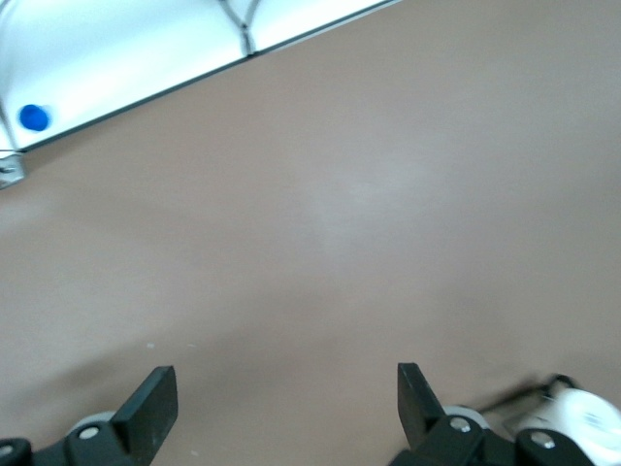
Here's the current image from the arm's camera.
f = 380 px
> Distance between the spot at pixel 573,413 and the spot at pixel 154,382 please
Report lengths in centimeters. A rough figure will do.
Approximately 52 cm.
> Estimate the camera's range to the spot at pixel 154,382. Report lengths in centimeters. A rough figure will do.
13 cm.
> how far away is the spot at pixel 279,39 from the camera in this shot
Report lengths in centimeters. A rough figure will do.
Roughly 60 cm.
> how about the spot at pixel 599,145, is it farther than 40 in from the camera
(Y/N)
N
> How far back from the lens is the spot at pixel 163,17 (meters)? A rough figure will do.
Estimated at 0.57 m.
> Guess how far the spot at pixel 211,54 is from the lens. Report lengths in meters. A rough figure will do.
The depth is 0.60 m.
